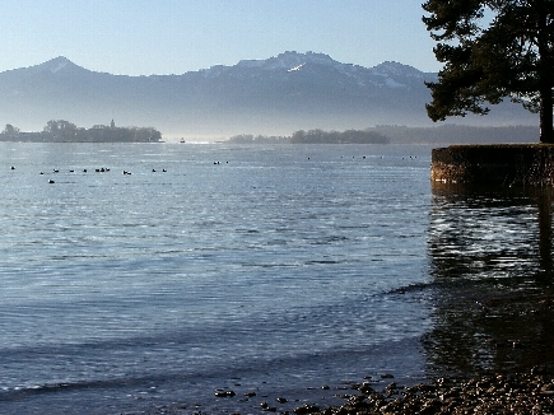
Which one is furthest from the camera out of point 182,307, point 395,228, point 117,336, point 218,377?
point 395,228

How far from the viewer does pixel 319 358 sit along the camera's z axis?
13172 mm

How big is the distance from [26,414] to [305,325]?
6.44m

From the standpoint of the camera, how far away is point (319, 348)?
13839 millimetres

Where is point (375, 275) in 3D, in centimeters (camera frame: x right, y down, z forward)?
(233, 164, 2189)

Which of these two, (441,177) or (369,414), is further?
(441,177)

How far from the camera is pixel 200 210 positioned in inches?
1732

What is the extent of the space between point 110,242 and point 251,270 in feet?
27.9

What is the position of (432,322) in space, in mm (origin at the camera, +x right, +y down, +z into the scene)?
(2645, 1984, 15823)

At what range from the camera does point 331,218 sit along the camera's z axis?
128ft

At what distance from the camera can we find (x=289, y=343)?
1426cm

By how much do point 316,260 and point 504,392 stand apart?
14.4m

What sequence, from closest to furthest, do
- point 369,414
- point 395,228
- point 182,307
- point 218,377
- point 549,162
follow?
point 369,414
point 218,377
point 182,307
point 395,228
point 549,162

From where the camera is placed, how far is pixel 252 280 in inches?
836

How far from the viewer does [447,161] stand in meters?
60.9

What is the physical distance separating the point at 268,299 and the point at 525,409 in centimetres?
902

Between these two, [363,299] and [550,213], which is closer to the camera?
[363,299]

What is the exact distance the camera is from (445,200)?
160 ft

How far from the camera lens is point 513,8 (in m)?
56.3

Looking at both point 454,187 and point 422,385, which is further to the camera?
point 454,187

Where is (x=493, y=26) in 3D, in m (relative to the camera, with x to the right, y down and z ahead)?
(13.34, -11.37, 56.20)

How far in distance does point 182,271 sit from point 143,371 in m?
10.5

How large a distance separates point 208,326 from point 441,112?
45417 millimetres
